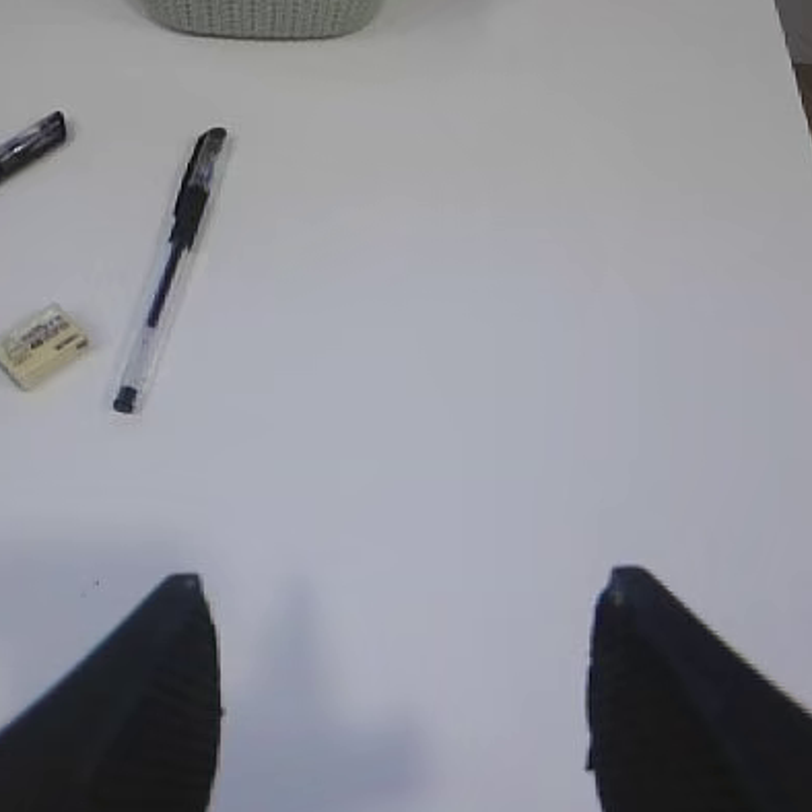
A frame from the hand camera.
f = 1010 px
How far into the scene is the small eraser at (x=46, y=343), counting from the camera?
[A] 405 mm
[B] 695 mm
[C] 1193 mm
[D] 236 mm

A

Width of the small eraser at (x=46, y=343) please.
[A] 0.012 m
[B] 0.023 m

B

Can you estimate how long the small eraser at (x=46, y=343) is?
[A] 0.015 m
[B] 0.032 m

B

